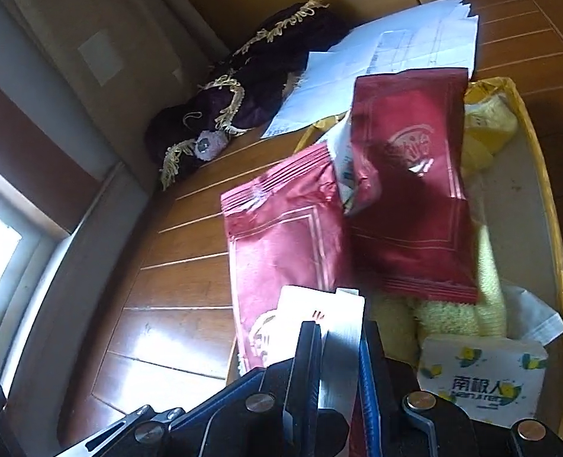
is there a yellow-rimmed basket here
Yes
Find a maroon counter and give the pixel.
I can't answer that: there isn't a maroon counter in the photo.
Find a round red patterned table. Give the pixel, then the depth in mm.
No round red patterned table in view, so I can't say.
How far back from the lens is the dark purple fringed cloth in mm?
~539 millimetres
